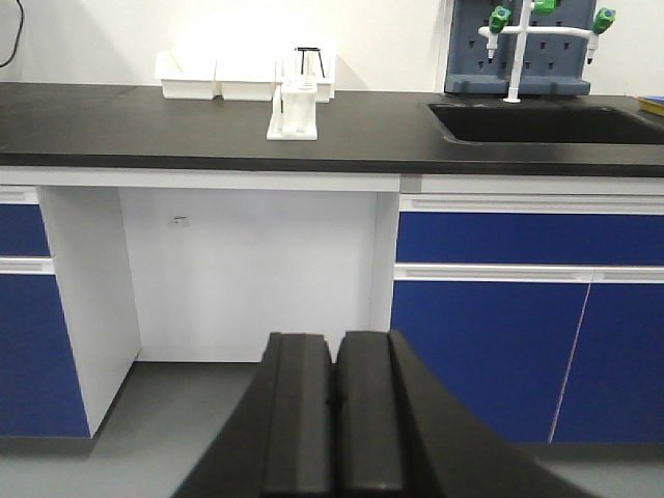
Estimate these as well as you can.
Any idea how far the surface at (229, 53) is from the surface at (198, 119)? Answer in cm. 41.3 cm
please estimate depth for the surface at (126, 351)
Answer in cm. 137.7 cm
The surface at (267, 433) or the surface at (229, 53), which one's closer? The surface at (267, 433)
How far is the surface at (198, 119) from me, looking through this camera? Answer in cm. 114.6 cm
